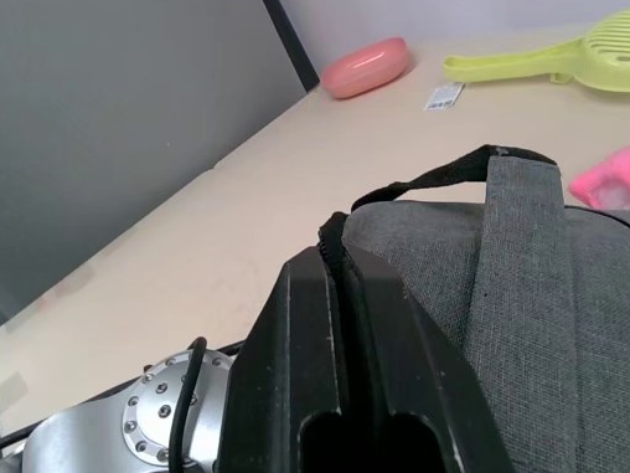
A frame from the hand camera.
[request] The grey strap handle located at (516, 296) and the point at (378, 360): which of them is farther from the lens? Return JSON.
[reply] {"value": "grey strap handle located at (516, 296)"}
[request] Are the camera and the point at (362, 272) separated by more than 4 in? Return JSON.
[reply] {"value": false}
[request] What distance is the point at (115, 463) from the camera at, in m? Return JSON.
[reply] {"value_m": 0.191}
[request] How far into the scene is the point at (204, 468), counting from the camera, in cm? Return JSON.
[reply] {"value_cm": 19.3}
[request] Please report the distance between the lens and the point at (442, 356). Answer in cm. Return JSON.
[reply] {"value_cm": 6.7}
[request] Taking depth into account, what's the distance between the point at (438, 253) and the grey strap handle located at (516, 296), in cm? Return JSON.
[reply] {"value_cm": 2.3}
